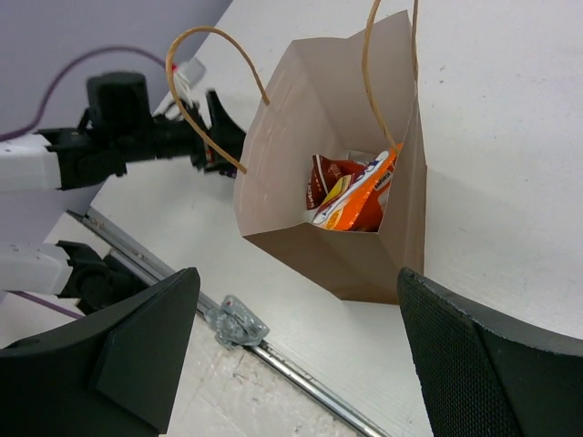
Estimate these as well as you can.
Which one's further back, the spot at pixel [36, 232] or the spot at pixel [500, 112]?
Answer: The spot at pixel [36, 232].
The spot at pixel [531, 220] is less than 310 millimetres from camera, true? Write 1 for yes and 0 for no.
Answer: 0
the spot at pixel [339, 70] further from lens than the spot at pixel [241, 367]
Write 1 for yes and 0 for no.
Answer: 0
In three-dimensional space, how far apart are the spot at pixel [241, 367] and the spot at pixel [72, 178]? A rough figure will do. Spell it out.
Answer: Three hundred forty-two millimetres.
Give me the range from the camera to the spot at pixel [72, 178]. A rough figure will do. Spell it out.
Answer: Four hundred fifty-four millimetres.
